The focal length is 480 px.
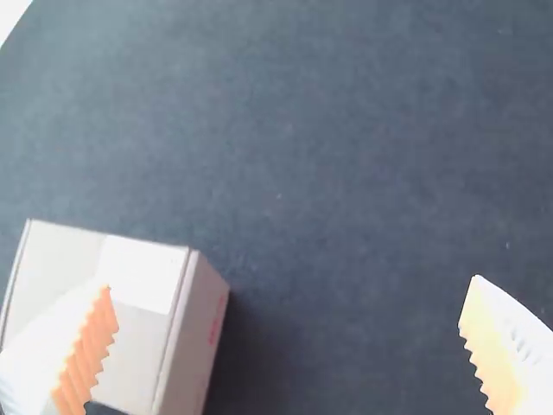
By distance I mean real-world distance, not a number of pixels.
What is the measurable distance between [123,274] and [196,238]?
0.12m

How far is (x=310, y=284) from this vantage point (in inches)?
16.01

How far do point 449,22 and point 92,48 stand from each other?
0.49 metres

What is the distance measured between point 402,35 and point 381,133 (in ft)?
0.49

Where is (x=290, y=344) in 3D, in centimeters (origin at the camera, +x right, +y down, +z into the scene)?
(0.6, 10.6, 38.7)

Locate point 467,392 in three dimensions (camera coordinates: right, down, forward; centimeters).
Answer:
(15.2, 14.4, 34.2)

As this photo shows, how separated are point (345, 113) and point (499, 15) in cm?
27.4

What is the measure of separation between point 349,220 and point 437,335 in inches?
5.17

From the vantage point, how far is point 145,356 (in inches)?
12.05

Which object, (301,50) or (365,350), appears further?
(301,50)

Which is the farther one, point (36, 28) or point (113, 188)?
point (36, 28)

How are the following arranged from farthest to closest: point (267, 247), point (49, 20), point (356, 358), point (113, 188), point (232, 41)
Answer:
1. point (49, 20)
2. point (232, 41)
3. point (113, 188)
4. point (267, 247)
5. point (356, 358)

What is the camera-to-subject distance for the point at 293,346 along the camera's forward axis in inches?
15.21

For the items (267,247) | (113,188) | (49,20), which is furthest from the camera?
(49,20)

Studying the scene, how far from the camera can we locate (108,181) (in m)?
0.49

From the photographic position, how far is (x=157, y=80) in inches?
21.24

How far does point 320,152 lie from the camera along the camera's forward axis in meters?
0.46

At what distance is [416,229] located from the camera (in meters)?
0.41

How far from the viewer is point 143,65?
55.7cm

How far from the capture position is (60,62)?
60.0cm

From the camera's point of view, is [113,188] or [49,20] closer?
[113,188]

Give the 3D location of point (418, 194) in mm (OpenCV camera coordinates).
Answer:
(125, -21, 425)

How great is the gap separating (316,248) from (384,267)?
63 mm
